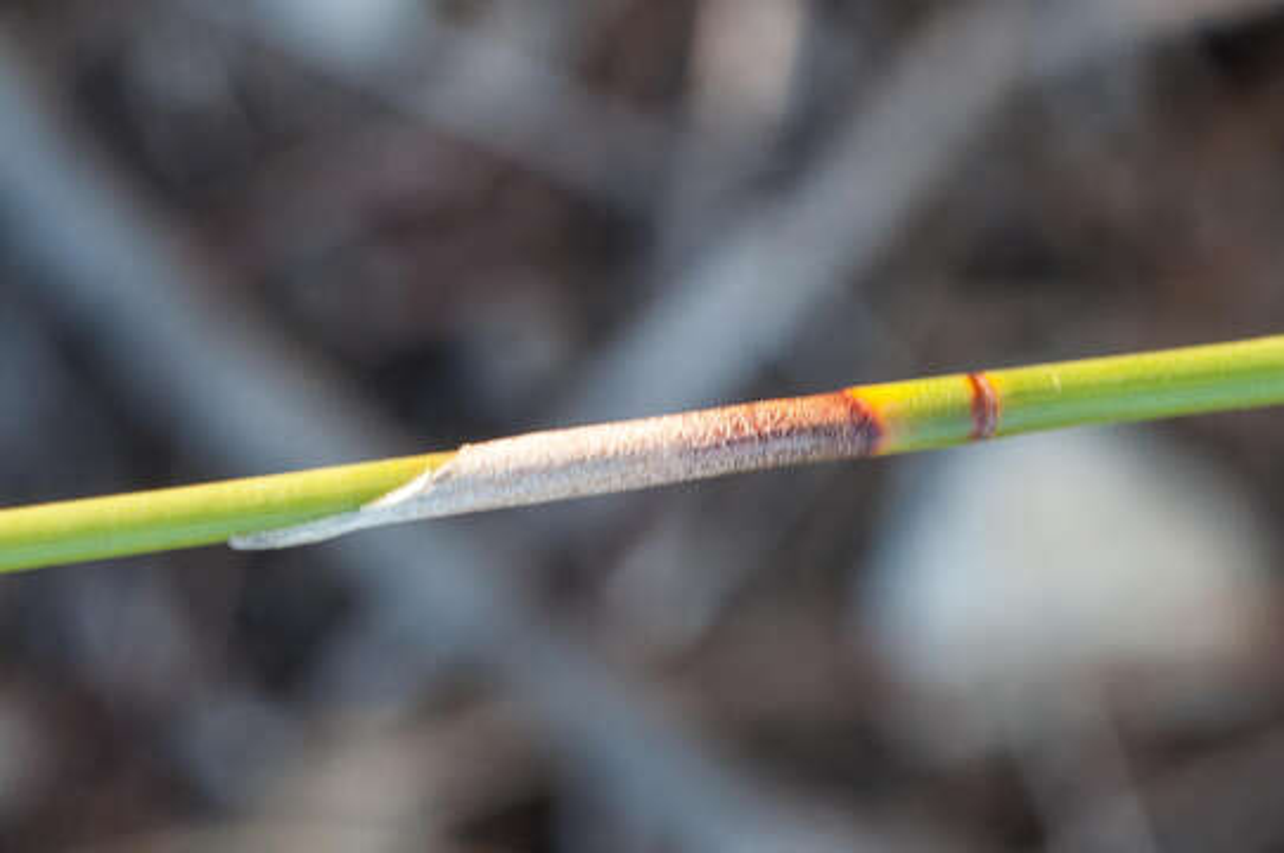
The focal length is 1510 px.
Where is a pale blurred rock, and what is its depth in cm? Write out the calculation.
Position in the image: (1064, 576)
Edge pixels: (861, 605), (1268, 558)
Size in pixels = sqrt((1268 - 861)^2 + (605 - 558)^2) = 410 px
True size: about 2.6 cm
Depth = focal length * true size / size in pixels = 1510 * 2.6 / 410 = 9.6 cm
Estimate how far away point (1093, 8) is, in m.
0.095
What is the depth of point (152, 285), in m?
0.083
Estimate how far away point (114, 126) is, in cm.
9.0
